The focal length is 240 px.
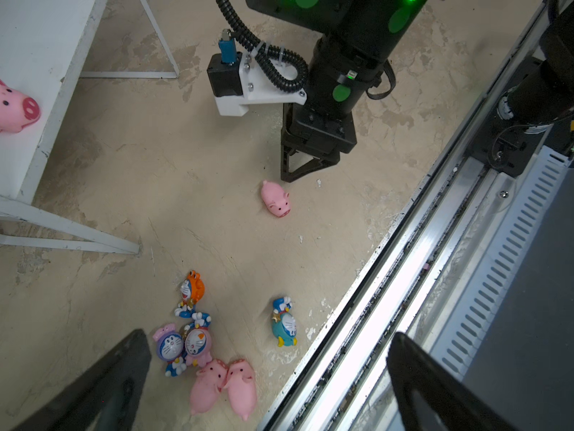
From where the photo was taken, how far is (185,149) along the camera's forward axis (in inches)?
14.30

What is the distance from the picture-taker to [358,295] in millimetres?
311

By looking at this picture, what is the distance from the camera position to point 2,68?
20.0cm

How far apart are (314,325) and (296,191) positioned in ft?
0.540

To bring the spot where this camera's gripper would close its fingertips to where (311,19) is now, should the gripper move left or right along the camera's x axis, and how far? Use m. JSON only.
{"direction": "right", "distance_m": 0.023}

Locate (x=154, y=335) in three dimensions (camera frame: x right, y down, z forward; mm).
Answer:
(-152, 128, 269)

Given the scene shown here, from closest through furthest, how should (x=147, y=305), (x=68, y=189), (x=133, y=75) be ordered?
(x=147, y=305), (x=68, y=189), (x=133, y=75)

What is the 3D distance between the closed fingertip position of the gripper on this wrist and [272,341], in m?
0.220

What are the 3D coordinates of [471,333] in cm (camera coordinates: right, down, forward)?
(21.0, 12.6, 29.7)

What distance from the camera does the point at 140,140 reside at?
368 millimetres

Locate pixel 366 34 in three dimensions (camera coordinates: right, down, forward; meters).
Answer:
(0.057, -0.122, 0.175)

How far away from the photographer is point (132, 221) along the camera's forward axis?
0.332m

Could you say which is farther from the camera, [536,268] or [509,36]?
[509,36]

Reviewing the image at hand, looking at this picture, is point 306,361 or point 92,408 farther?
point 306,361

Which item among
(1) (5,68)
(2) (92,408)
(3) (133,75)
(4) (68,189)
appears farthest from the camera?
(3) (133,75)

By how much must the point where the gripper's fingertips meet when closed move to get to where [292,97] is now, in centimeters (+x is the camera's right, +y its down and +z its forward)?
(1.2, -14.6, 11.7)

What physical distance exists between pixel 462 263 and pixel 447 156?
0.144 m

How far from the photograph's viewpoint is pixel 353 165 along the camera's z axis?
35.7cm

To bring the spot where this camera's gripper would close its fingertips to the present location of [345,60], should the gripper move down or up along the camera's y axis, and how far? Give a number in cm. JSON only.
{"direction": "up", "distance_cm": 16.3}

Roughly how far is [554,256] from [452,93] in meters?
0.247

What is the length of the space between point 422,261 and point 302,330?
0.175 meters

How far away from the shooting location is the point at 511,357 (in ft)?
0.953

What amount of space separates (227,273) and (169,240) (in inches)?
3.66

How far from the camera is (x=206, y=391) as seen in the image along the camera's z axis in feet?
0.844

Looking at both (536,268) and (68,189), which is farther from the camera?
(68,189)

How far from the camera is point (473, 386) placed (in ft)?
0.926

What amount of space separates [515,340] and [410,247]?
137 millimetres
